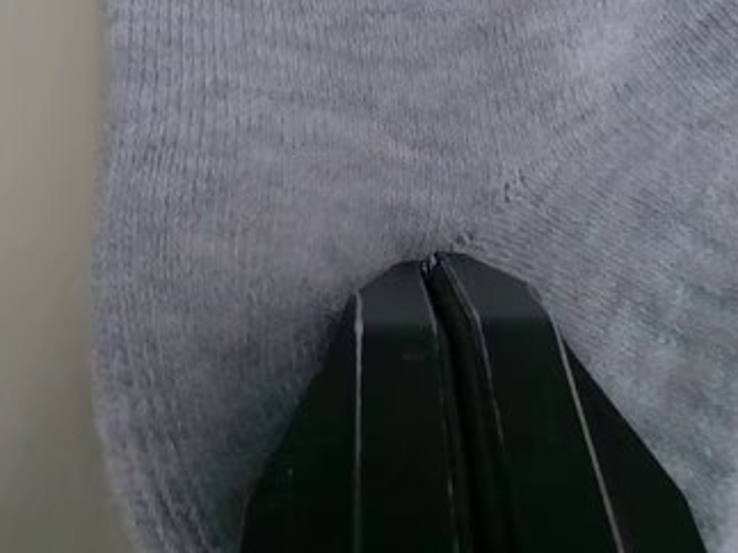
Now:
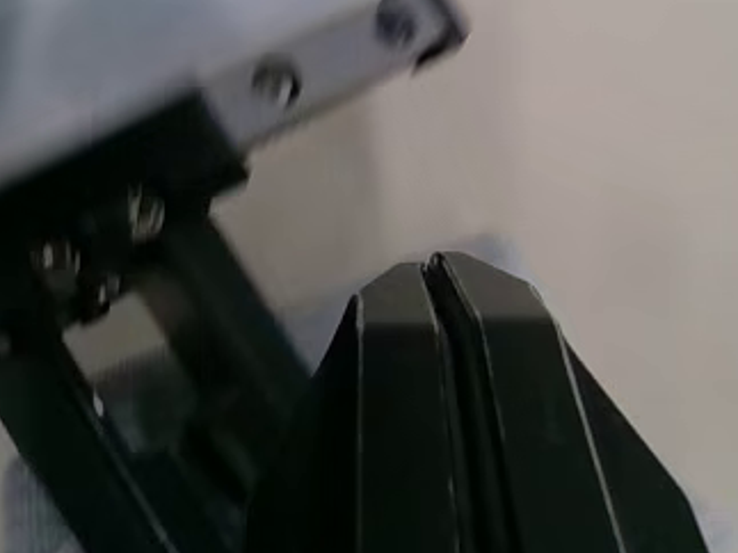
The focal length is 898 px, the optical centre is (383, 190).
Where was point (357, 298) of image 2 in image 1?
on the gripper
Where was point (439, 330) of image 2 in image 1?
on the gripper
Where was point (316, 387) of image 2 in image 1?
on the gripper
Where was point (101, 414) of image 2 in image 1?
moved
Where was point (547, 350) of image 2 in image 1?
on the gripper
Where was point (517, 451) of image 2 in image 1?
on the gripper
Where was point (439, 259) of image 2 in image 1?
on the gripper
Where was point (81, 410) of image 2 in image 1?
moved
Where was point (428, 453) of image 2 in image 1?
on the gripper
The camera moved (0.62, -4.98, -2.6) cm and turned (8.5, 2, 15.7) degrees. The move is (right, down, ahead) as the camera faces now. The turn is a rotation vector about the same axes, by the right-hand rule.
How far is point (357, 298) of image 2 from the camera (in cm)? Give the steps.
Match in image 1: it moves with the camera, so can't triangulate
Depth by eye ≈ 9.3 cm
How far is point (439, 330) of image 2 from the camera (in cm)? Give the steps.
Match in image 1: it moves with the camera, so can't triangulate
Depth by eye ≈ 8.1 cm
